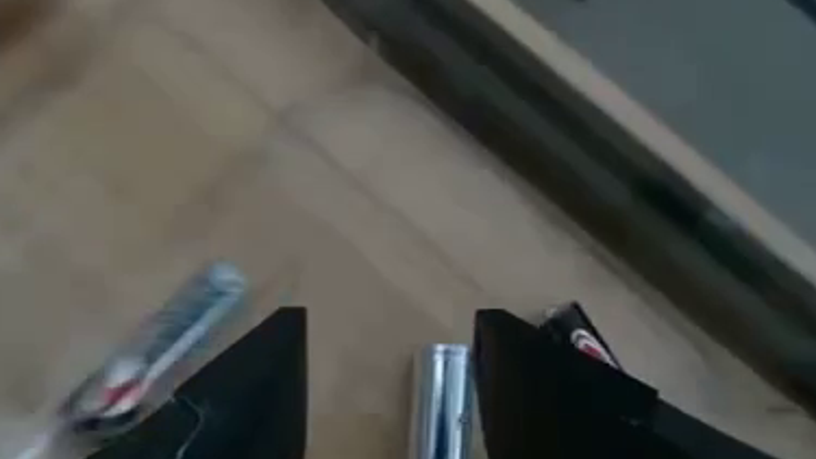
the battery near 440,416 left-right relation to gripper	right
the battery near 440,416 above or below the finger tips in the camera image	below
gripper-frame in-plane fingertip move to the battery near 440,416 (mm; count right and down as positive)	19, 50
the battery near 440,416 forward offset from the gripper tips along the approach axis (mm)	47
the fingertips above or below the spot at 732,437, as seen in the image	above
